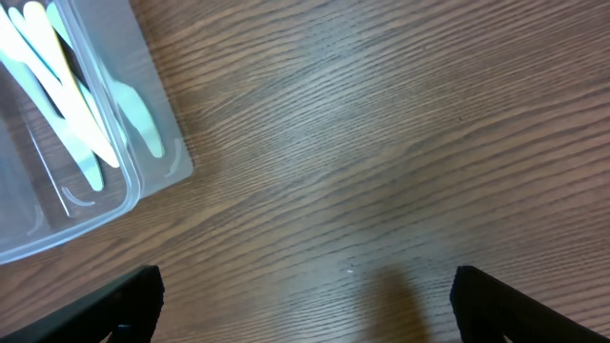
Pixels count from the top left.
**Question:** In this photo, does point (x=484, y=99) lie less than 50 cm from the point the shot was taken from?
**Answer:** yes

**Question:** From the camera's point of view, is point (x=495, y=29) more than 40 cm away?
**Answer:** no

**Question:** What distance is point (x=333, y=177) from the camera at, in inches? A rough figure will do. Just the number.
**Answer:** 11

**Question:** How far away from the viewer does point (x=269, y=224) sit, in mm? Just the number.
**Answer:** 293

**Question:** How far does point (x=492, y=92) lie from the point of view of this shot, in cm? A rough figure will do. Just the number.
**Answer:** 24

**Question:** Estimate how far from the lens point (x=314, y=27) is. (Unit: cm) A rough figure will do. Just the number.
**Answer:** 26

